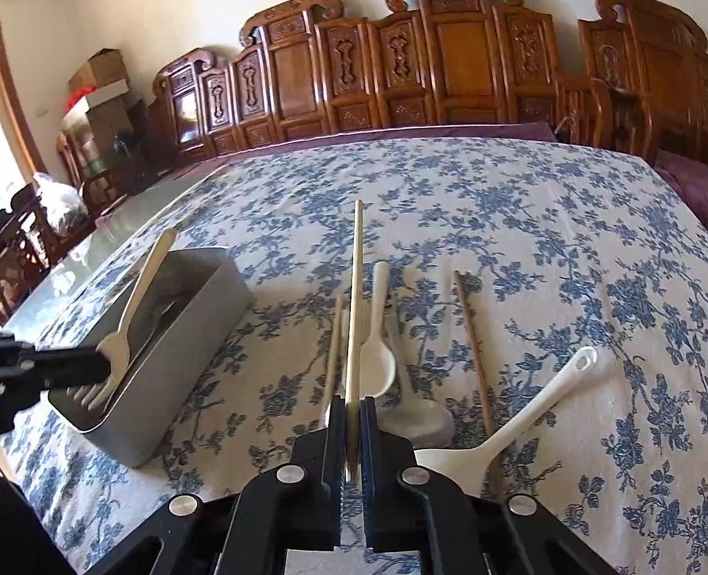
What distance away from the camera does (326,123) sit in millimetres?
1321

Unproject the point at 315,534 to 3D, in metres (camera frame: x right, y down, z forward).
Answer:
(-0.009, 0.054, 0.061)

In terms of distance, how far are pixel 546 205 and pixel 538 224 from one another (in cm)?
5.1

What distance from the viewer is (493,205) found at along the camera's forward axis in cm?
37.3

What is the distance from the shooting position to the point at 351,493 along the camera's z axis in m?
0.163

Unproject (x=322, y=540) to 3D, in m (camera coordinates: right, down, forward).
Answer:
(-0.007, 0.056, 0.061)

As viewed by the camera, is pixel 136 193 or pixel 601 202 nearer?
pixel 601 202

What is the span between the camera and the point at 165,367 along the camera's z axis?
21.9 centimetres

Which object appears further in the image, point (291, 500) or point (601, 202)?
point (601, 202)

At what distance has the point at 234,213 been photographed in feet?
1.712

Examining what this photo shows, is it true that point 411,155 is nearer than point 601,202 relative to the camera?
No

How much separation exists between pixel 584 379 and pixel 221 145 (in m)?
1.788

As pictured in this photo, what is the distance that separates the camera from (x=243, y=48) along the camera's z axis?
1.273 meters

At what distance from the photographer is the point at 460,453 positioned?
0.481 ft

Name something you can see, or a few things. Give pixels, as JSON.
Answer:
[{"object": "pale chopstick", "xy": [355, 304]}]

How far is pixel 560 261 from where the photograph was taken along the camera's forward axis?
0.903 feet

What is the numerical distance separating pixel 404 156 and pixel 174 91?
1.693m

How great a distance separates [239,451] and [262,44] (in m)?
1.636
